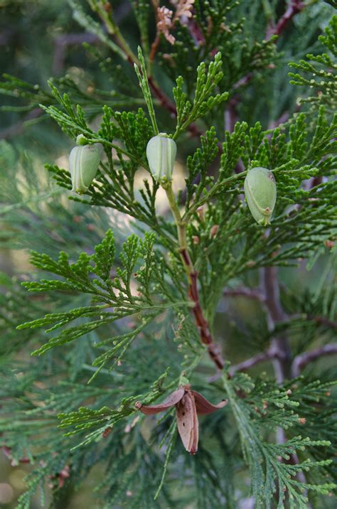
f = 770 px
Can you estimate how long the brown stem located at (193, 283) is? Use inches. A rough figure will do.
about 3in

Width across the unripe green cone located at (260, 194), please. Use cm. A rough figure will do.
about 1cm

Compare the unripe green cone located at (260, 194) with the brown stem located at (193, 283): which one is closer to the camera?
the unripe green cone

